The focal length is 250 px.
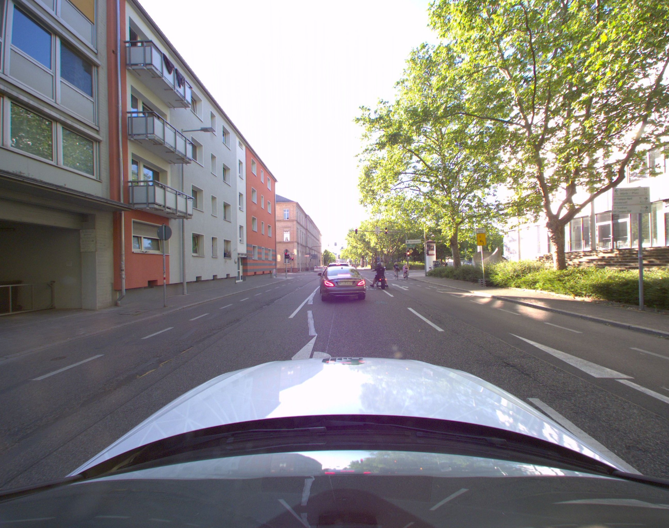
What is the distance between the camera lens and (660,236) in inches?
704

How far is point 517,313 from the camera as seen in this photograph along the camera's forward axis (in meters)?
7.50

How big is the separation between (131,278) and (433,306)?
11.7 metres

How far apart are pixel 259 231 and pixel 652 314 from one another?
2565 cm

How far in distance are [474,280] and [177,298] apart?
17593mm

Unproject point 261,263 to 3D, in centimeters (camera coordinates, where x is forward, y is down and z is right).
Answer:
(2628, 10, -811)

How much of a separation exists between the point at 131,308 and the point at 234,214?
11753 mm

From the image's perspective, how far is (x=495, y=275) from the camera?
14212mm

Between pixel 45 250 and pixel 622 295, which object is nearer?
pixel 622 295

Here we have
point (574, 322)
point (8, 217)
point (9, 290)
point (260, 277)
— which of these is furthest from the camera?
point (260, 277)

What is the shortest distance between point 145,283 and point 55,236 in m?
3.15

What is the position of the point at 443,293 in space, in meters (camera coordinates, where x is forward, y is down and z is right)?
(12.86, 1.55, 5.36)

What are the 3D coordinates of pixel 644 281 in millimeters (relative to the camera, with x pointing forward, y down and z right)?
(7682, 564, 9356)

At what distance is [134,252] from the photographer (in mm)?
10194

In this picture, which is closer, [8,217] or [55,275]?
[8,217]

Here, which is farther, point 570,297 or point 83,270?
point 570,297

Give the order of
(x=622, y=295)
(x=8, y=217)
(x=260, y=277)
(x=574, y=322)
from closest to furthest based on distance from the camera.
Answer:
1. (x=574, y=322)
2. (x=8, y=217)
3. (x=622, y=295)
4. (x=260, y=277)

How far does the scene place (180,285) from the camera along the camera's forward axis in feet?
43.9

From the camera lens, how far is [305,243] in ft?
198

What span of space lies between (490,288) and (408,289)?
4262 millimetres

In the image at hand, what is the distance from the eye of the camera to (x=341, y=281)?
9.80m

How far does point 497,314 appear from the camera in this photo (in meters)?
7.46

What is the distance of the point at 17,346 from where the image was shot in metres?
5.22
